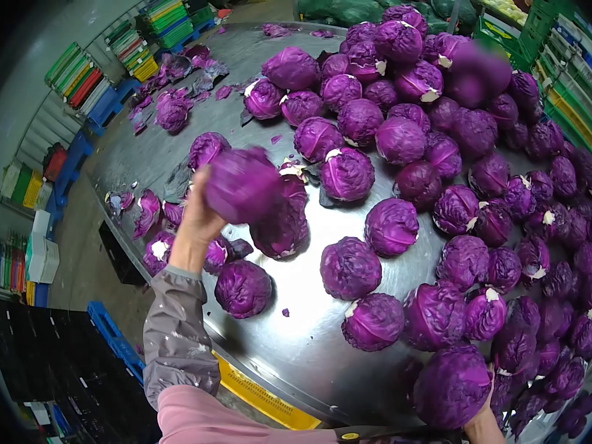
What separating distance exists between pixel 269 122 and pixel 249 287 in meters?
0.444

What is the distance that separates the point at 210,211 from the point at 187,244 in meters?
0.059

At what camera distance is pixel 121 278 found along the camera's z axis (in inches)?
53.46

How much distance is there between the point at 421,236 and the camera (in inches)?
17.22

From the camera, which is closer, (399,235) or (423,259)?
(399,235)

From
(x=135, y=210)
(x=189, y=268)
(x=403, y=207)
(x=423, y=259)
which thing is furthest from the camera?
(x=135, y=210)

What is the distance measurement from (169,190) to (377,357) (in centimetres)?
66.3

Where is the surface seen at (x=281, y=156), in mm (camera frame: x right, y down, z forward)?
(-37, -161, 543)

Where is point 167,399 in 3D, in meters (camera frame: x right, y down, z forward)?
(-0.155, 0.205, 0.172)

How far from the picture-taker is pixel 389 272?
42.5 centimetres

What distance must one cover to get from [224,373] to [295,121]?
1.083 meters

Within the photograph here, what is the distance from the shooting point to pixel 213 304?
468 millimetres

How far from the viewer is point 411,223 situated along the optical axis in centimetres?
35.2

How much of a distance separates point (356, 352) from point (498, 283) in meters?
0.320

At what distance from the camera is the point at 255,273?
1.284 feet

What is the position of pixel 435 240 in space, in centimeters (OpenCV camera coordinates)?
(30.2, 4.0, 42.7)

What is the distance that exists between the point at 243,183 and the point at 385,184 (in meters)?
0.346

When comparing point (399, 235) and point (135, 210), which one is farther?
point (135, 210)

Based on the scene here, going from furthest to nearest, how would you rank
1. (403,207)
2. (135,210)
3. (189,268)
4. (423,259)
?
(135,210), (423,259), (403,207), (189,268)

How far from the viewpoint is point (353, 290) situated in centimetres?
34.7

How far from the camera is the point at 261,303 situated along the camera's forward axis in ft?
1.238

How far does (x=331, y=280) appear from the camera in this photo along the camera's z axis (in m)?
0.356
